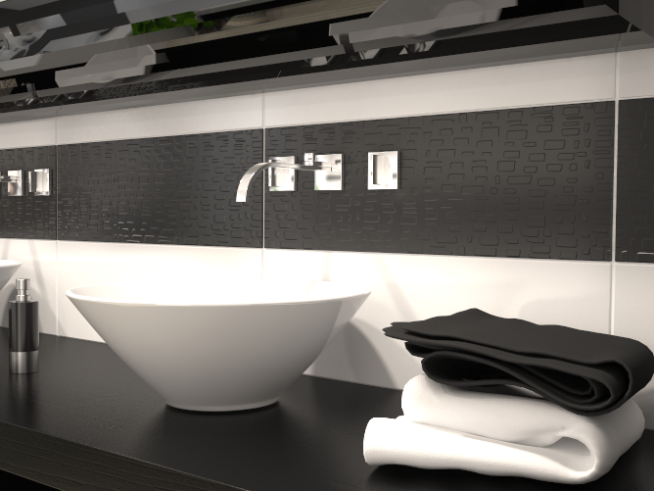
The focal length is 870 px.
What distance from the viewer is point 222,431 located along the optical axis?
143 cm

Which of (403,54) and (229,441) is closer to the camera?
(229,441)

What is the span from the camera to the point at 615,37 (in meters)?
1.37

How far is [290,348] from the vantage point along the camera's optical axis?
4.90ft

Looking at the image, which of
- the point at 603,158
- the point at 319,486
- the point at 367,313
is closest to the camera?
the point at 319,486

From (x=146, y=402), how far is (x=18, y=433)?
250 millimetres

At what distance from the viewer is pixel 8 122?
2.77 meters

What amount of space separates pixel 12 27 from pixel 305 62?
922 millimetres

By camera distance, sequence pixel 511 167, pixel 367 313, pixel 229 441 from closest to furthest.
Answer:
1. pixel 229 441
2. pixel 511 167
3. pixel 367 313

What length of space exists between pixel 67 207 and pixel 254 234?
2.54 ft

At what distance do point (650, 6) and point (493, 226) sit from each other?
48 cm

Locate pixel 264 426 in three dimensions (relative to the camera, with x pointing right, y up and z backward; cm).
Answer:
(-10, -30, -146)

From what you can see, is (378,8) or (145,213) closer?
(378,8)

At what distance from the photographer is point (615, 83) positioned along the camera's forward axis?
4.79 feet

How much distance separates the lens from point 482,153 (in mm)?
1636

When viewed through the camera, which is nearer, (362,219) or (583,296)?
(583,296)

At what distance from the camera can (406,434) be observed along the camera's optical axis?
118 cm

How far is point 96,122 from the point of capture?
246 cm

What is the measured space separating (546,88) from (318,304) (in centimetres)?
57

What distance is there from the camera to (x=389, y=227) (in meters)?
1.79

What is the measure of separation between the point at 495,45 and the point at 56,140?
1.55 metres

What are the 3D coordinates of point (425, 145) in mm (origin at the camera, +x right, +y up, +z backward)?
(197, 199, -1723)

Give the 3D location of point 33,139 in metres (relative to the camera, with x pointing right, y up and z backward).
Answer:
(-0.87, 0.32, -2.68)
